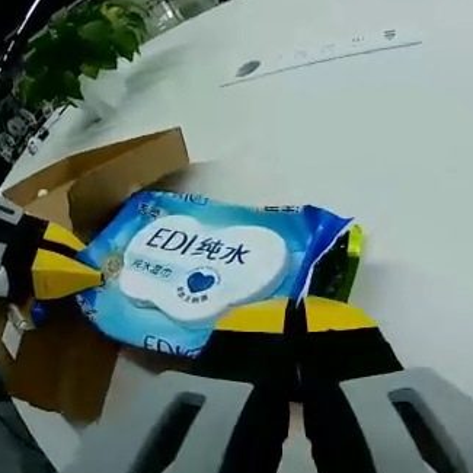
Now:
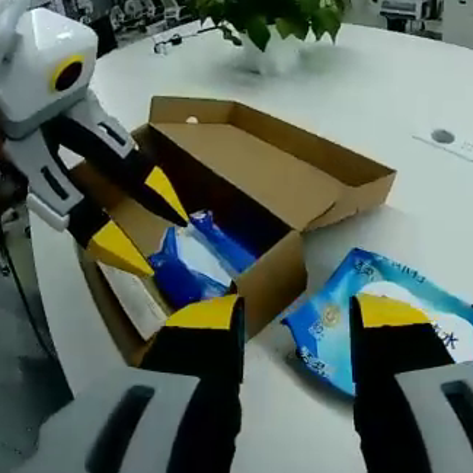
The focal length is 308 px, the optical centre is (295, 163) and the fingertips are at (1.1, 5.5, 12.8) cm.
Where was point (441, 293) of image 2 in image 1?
[225, 208]
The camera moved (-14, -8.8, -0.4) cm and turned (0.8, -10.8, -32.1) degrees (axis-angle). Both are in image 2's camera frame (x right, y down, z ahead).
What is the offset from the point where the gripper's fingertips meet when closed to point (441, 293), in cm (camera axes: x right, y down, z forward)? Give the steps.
Match in image 1: (225, 208)
Lens distortion: too large to triangulate
Depth by eye ≈ 21.7 cm
Right of the camera ≈ 12.1 cm
Down from the camera ≈ 10.7 cm
From the fingertips = (right, down, depth) − fingertips = (12.1, 10.7, 21.7) − (1.1, 5.5, 12.8) = (11.0, 5.2, 8.9) cm
Between the fingers? no
